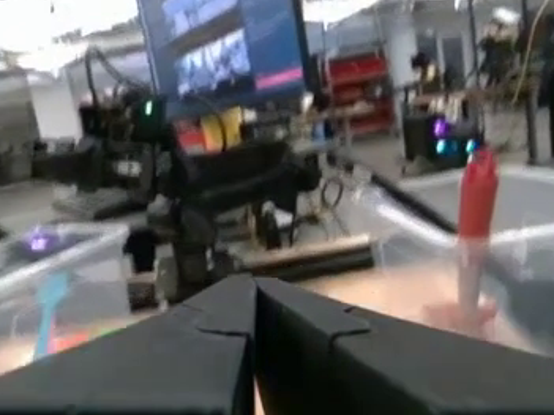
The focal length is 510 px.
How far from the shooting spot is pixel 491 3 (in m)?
5.005

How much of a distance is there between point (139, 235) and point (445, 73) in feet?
15.712

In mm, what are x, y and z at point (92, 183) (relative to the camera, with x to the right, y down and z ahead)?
(-221, -28, 588)

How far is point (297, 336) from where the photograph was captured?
0.076 metres

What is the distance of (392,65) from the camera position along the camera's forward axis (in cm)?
526.1

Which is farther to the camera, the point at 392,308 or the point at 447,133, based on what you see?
the point at 447,133

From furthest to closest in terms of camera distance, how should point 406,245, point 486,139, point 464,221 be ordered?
1. point 486,139
2. point 406,245
3. point 464,221

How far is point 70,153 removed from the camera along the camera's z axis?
0.574 m

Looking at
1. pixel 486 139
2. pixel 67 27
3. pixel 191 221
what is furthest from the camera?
pixel 486 139

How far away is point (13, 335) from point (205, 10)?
0.962 meters

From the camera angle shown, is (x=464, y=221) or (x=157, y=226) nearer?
(x=464, y=221)

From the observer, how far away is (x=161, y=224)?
729 mm

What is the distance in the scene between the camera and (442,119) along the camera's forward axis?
16.656 feet

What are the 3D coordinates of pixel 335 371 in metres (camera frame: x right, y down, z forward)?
(0.007, 0.020, 0.065)

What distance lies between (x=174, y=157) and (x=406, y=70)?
4.906 metres

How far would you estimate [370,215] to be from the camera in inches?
22.38

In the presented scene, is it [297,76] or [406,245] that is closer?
[406,245]

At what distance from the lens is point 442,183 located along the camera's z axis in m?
0.629

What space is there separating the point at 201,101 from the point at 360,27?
4.235 m

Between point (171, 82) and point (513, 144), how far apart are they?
4.389 metres

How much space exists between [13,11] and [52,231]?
15.307ft

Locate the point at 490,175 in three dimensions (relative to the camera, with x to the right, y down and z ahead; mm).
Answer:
(130, -20, 339)

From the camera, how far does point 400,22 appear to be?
5.144 m
